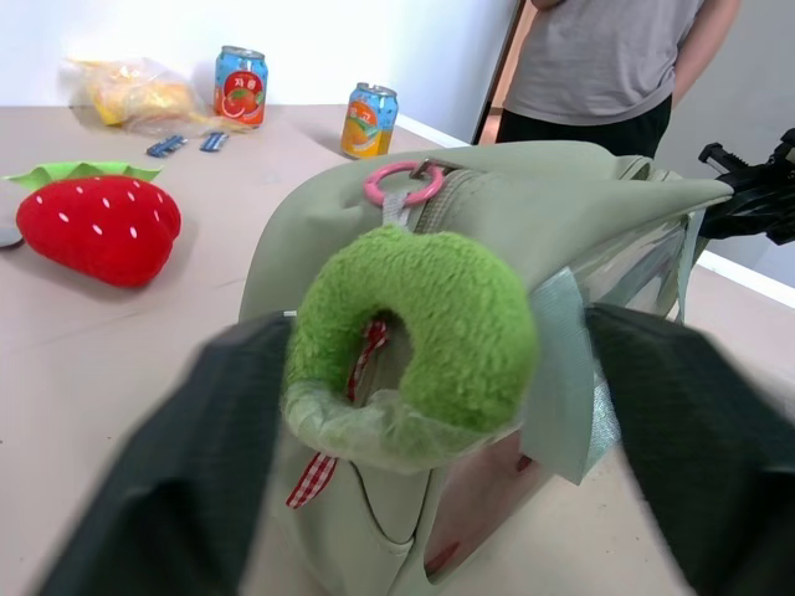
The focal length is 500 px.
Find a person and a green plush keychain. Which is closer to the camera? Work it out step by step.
Person: at (609, 63), depth: about 115.5 cm
Green plush keychain: at (435, 311), depth: about 9.4 cm
Comparison: 9.4 < 115.5
Answer: green plush keychain
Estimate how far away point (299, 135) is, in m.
0.702
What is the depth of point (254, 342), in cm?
8.4
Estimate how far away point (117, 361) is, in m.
0.263
